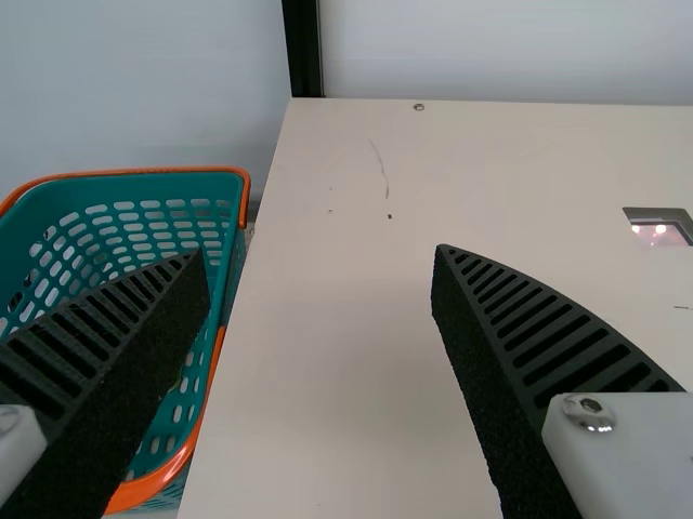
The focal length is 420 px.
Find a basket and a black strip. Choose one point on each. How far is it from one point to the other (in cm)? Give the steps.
Basket: pixel (78, 229), depth ≈ 55.4 cm
Black strip: pixel (301, 16), depth ≈ 49.2 cm
Offset across the image ≈ 39.0 cm
Depth offset = 55.4 - 49.2 = 6.2 cm
Distance = sqrt(offset across the image^2 + depth offset^2) = sqrt(39.0^2 + 6.2^2) = 39.5 cm
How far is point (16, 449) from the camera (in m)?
0.062
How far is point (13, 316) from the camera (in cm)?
45.1
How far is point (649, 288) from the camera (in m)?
0.353
